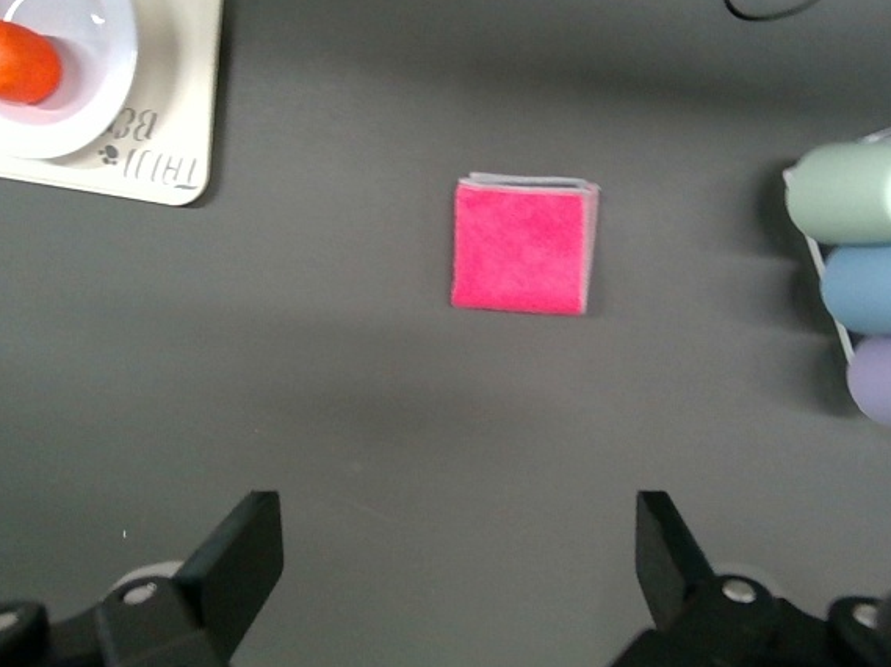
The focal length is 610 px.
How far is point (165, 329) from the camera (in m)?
0.611
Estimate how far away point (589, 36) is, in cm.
52.2
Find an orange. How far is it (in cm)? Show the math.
Pixel: (21, 64)
Edge pixels: (21, 25), (21, 102)
Size in the image = 102 - 25 = 77 px
Real size ~ 6.7 cm
Depth = focal length * real size / size in the image = 610 * 6.7 / 77 = 53.1 cm
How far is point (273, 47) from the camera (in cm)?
55.7
